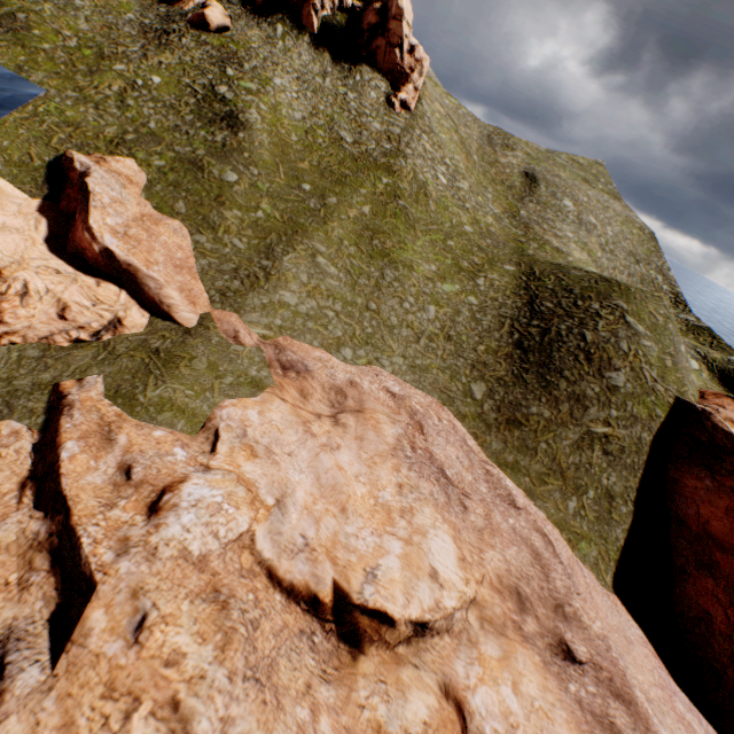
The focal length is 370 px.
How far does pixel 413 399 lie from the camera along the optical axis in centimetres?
2377

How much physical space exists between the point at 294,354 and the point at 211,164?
2037cm

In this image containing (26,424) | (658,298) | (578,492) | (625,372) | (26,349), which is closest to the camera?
(26,424)

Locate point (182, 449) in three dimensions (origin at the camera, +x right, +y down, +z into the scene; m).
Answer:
(-8.86, 3.95, 17.66)

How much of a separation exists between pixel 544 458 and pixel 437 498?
33.2ft

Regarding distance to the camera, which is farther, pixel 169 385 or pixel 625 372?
pixel 625 372

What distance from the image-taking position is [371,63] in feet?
151

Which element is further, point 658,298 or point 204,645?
point 658,298

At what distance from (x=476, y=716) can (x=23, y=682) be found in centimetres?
1543

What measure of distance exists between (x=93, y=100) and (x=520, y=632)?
49.4 meters

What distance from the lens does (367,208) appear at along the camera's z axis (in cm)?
3475

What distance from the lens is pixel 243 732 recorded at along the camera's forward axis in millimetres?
10570

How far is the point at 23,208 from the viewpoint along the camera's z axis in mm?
24219

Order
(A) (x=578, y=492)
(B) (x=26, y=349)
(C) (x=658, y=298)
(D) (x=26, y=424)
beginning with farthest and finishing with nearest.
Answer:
(C) (x=658, y=298) → (A) (x=578, y=492) → (B) (x=26, y=349) → (D) (x=26, y=424)

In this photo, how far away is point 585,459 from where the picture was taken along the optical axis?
26047mm

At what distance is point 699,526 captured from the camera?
980 inches

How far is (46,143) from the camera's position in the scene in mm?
28141

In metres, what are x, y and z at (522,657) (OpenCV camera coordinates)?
(6.99, 13.08, 16.52)

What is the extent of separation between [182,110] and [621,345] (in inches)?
1708

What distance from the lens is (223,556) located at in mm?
14305

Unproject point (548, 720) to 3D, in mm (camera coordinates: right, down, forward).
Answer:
(7465, 14529, 15070)

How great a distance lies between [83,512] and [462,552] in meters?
16.5
